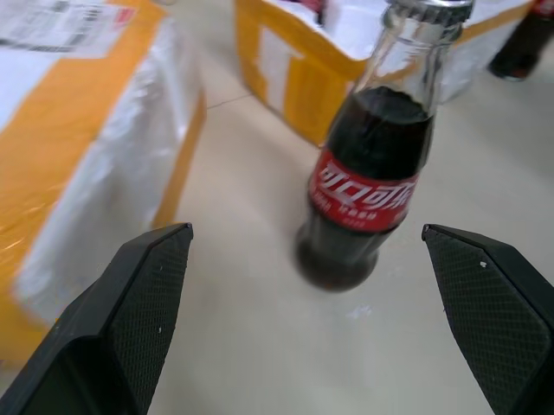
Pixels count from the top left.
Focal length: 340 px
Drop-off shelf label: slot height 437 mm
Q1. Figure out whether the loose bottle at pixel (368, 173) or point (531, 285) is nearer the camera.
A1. point (531, 285)

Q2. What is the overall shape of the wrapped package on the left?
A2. Box-shaped, with flat sides

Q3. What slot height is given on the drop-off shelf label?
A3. 437 mm

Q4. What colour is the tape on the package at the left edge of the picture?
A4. The tape is orange-yellow.

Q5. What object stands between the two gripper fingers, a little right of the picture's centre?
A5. It is a glass bottle of cola.

